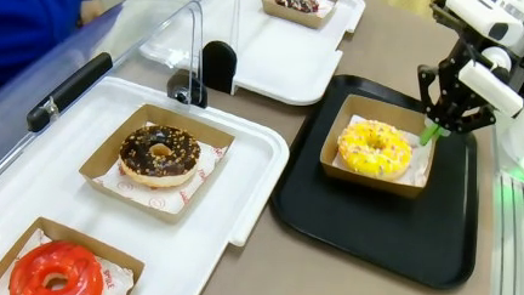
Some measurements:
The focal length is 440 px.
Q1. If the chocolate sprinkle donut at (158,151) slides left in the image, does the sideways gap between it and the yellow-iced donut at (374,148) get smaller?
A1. no

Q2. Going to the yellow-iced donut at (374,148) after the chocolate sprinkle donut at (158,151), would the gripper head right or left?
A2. right

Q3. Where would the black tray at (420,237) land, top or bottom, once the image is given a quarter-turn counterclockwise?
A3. top

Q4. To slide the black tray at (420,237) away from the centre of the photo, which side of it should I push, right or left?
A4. left

